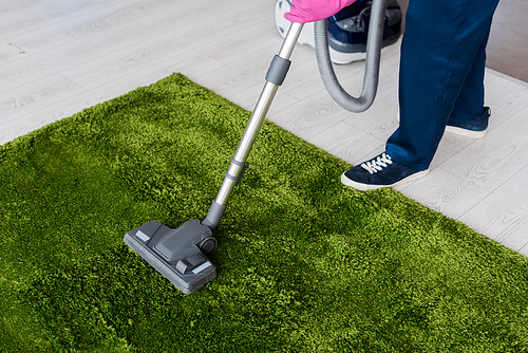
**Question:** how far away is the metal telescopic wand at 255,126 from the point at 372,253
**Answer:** around 0.50 m

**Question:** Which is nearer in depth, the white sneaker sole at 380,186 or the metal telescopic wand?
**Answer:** the metal telescopic wand

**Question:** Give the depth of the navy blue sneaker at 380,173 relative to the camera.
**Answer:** around 2.58 m

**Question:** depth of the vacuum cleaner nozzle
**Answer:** around 2.21 m

